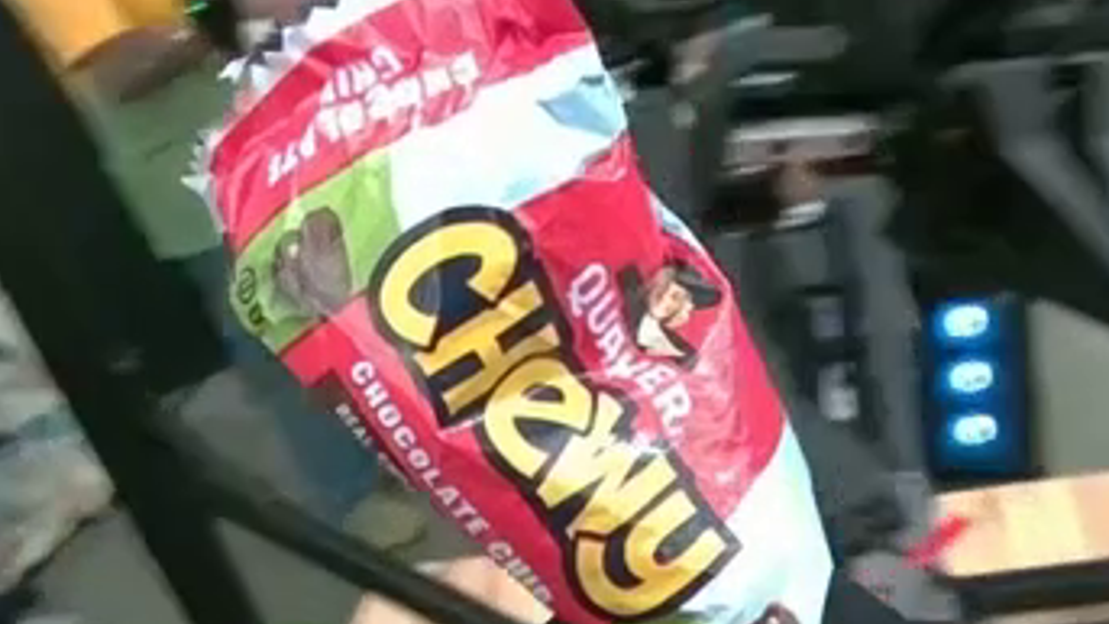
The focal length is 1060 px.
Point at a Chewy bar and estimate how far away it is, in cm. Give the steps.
Position in the image: (476, 282)
Edges: (324, 11), (659, 619)
Span in pixels = sqrt((659 - 324)**2 + (619 - 11)**2) = 694 px
Real span ~ 5.0 cm
Depth = focal length * real span / span in pixels = 1060 * 5.0 / 694 = 7.6 cm
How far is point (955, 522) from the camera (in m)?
0.726
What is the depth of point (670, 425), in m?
0.079
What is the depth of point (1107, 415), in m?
2.276
